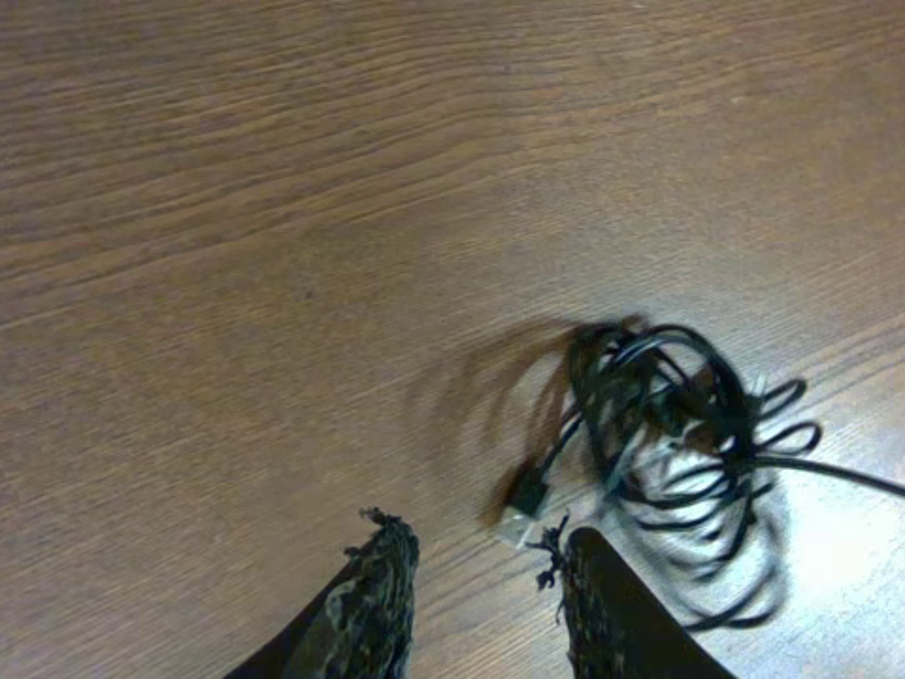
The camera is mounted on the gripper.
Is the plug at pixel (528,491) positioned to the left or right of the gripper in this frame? right
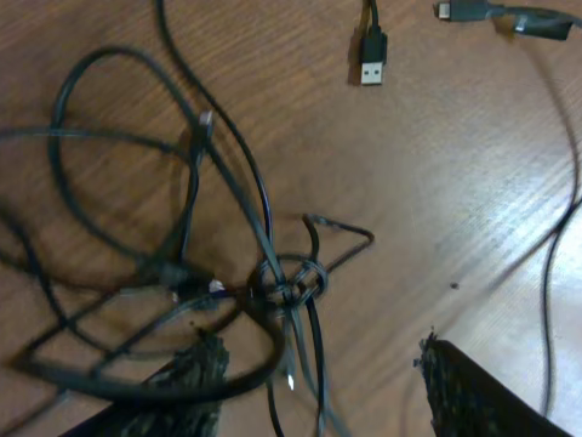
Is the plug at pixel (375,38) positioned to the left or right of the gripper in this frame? right
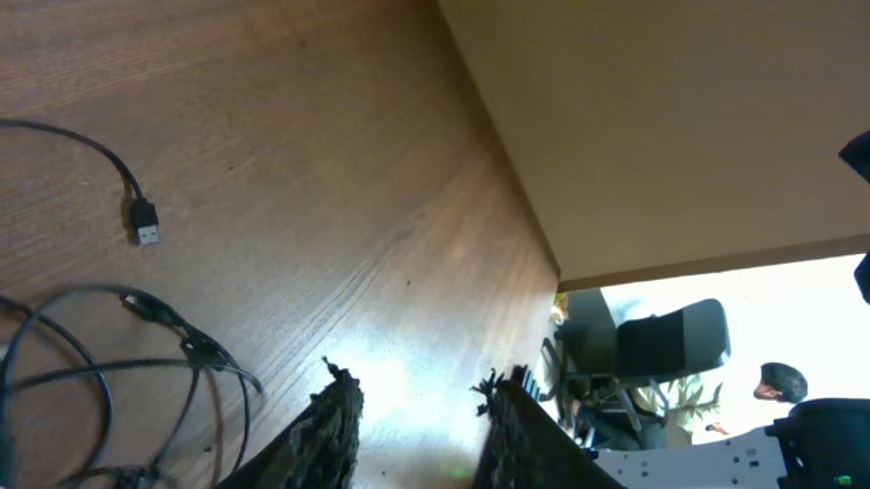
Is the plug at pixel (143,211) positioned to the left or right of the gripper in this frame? left
